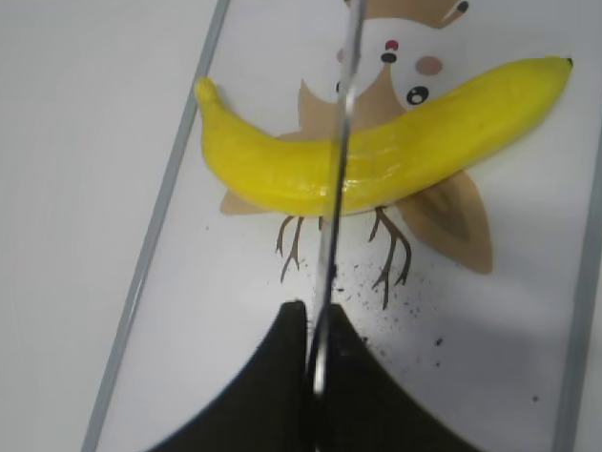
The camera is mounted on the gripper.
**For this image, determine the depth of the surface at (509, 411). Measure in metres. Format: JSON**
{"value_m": 0.21}

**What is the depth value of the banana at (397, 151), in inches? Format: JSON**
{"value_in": 8}

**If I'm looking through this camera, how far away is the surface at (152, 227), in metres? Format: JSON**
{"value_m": 0.27}

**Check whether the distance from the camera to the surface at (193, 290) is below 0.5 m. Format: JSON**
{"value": true}

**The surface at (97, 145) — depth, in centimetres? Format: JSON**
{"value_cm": 29}

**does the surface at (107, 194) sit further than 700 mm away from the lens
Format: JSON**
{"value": false}

